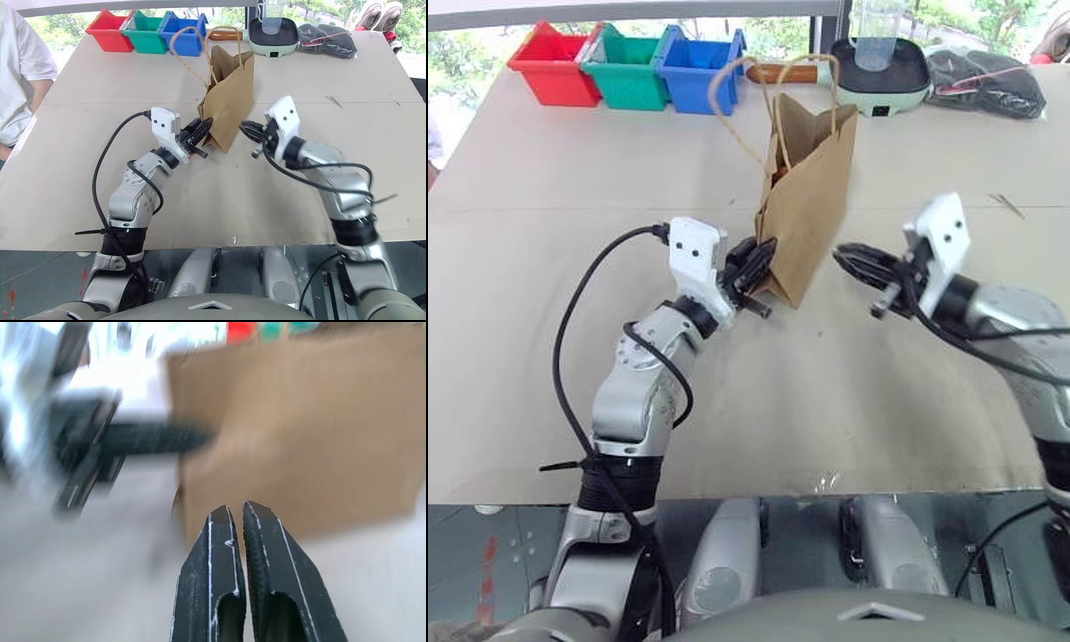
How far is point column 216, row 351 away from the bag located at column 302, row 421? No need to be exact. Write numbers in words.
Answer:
six centimetres
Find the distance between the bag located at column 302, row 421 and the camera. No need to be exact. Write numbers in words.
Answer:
sixteen centimetres
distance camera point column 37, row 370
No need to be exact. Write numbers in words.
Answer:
thirteen centimetres
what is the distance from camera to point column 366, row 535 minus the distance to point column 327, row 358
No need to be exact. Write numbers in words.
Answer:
six centimetres
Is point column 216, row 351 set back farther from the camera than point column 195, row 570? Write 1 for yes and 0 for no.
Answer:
1
